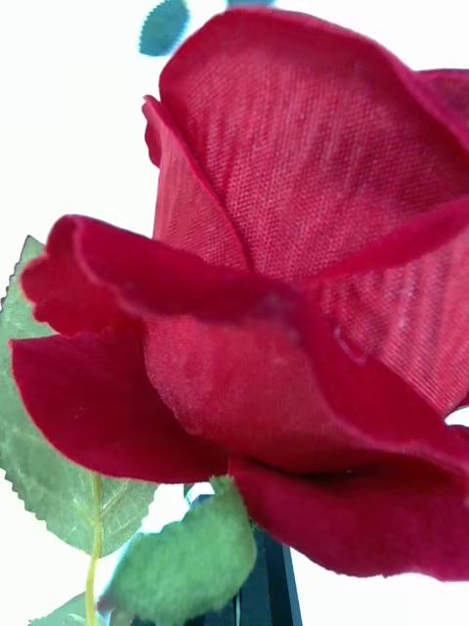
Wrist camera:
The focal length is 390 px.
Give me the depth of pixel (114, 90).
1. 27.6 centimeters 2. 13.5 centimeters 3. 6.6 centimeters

1

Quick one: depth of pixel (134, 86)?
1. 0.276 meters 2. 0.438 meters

1

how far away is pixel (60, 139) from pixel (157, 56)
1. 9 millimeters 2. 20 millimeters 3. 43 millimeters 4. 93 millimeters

4

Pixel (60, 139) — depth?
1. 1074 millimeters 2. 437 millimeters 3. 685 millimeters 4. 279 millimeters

4

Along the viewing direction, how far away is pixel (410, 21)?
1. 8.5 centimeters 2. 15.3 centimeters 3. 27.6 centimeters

3

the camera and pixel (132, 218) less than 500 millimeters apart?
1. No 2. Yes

2

